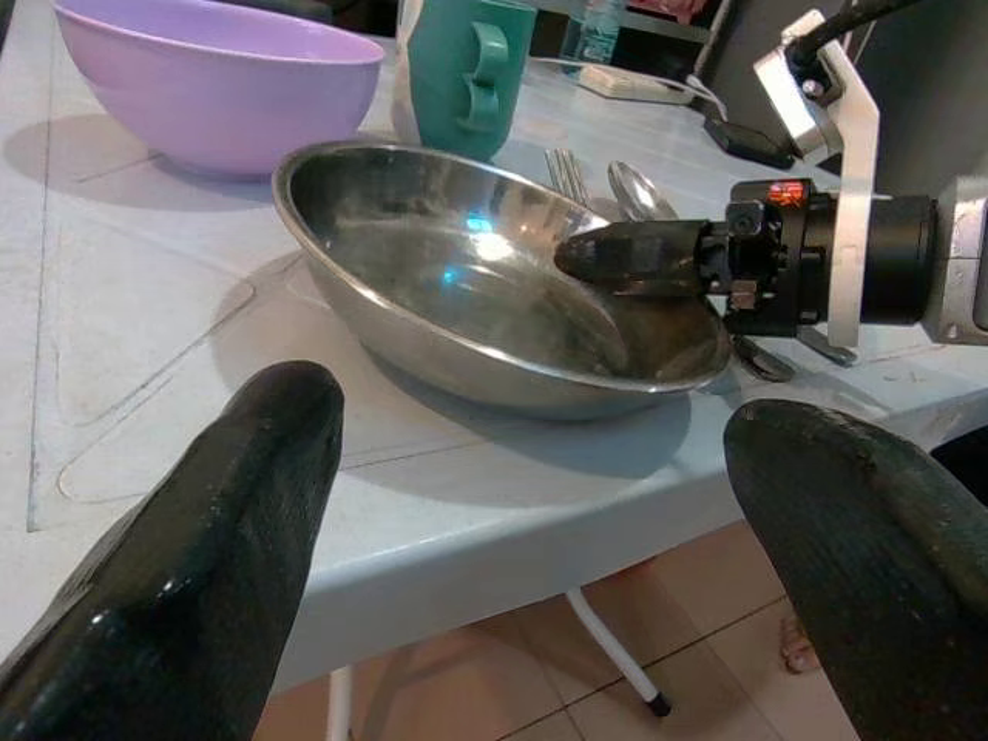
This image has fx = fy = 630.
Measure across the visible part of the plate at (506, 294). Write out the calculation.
Actual size ~ 13.9 cm
Edges: (274, 197), (708, 379)
Apparent size = sqrt((708 - 274)**2 + (379 - 197)**2) = 471 px
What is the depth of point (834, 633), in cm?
7.6
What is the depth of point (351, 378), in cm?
19.5
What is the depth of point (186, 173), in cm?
30.1
